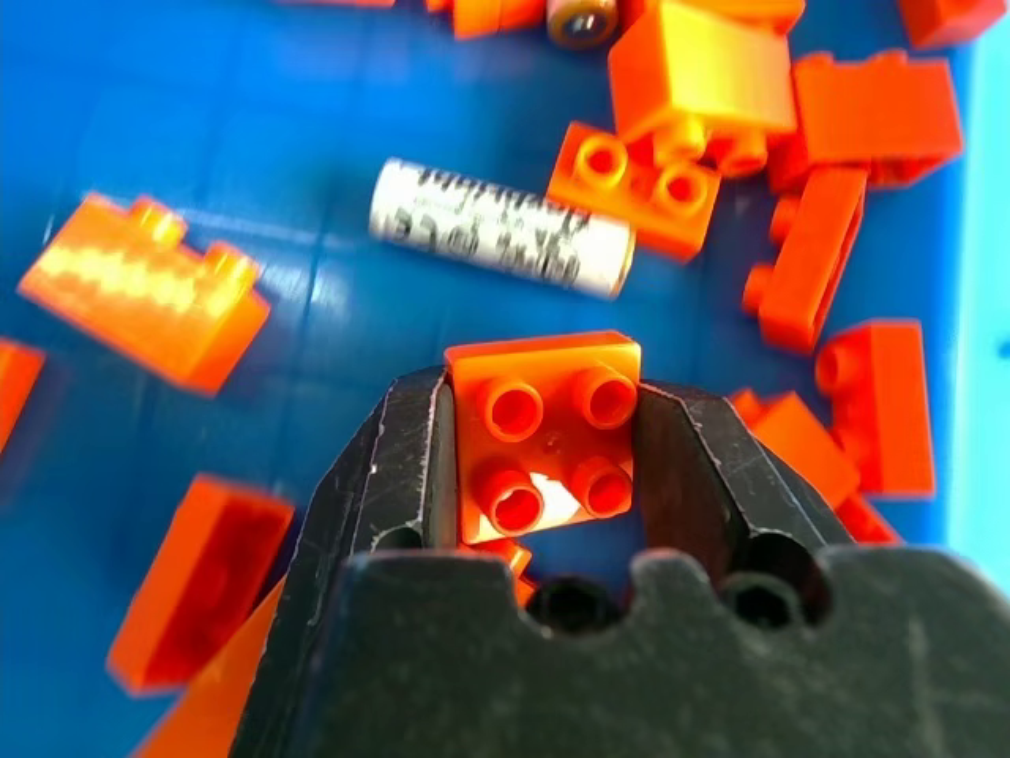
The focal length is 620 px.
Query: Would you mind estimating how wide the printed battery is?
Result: 0.014 meters.
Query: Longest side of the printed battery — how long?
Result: 0.046 meters.
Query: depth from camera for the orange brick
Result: 0.105 meters.
